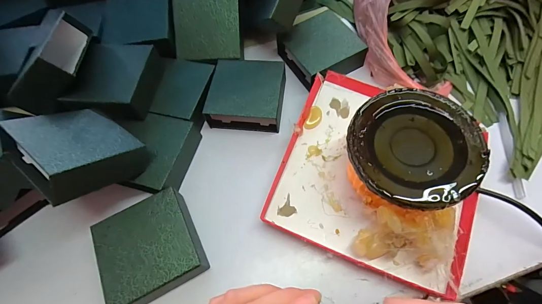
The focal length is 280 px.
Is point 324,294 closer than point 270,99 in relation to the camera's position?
Yes

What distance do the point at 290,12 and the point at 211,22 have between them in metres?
0.11

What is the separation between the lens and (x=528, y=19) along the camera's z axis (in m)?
0.37

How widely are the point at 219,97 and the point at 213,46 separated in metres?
0.09

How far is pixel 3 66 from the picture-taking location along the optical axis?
44.7 centimetres

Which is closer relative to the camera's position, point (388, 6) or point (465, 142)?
point (465, 142)

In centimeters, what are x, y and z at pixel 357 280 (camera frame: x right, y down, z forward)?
(8.5, 12.8, 28.1)

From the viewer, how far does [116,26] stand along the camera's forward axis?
1.287ft

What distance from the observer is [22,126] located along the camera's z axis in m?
0.27

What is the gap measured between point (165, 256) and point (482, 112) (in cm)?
40.4

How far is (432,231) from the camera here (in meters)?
0.25

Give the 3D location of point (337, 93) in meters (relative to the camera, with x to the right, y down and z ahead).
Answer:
(0.084, -0.074, 0.360)

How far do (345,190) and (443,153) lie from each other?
0.10 meters

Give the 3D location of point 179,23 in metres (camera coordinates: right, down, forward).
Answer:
(-0.126, -0.179, 0.393)

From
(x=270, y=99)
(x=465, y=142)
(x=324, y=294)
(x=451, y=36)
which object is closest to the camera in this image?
(x=465, y=142)

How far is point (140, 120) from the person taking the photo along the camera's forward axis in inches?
13.56

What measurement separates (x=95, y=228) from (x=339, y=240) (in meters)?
0.25

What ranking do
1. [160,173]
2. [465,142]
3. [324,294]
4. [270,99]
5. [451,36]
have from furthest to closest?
[451,36], [270,99], [160,173], [324,294], [465,142]

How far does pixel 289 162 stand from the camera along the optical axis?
33.2 centimetres

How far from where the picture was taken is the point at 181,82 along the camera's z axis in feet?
1.23

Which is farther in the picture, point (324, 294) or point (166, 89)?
point (166, 89)

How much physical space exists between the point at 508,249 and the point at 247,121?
0.31 meters

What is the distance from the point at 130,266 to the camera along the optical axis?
27.2 cm
